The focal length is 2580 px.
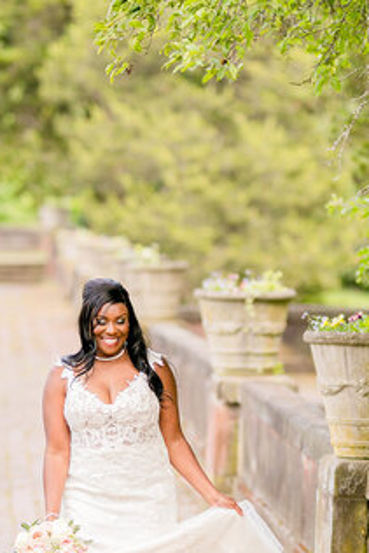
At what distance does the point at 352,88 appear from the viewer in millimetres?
28191

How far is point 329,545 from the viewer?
12.5 metres

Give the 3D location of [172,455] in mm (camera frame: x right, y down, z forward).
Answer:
(-51, 745, 10687)

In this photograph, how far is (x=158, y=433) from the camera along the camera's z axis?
415 inches

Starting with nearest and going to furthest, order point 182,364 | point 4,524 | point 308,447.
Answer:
point 308,447 < point 4,524 < point 182,364

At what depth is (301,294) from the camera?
43.5 metres

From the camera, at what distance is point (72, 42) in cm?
5123

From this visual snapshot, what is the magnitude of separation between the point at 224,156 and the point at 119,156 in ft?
18.0

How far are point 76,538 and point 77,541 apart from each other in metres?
0.04

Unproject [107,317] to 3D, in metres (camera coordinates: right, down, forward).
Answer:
(-0.31, 0.16, 10.28)

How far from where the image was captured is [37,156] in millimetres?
58326

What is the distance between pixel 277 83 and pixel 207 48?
32.1m

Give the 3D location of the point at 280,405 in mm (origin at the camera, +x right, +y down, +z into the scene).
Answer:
(628, 839, 16817)

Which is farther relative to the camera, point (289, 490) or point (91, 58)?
point (91, 58)

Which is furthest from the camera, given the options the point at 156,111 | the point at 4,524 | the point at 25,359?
the point at 156,111

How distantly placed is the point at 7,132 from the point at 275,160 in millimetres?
18976

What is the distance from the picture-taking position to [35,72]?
187 ft

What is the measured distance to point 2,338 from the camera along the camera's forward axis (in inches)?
1652

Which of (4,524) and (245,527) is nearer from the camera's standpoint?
(245,527)

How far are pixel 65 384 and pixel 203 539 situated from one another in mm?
842

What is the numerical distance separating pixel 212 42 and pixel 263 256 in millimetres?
31978

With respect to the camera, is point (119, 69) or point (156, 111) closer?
point (119, 69)

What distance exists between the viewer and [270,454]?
56.6ft
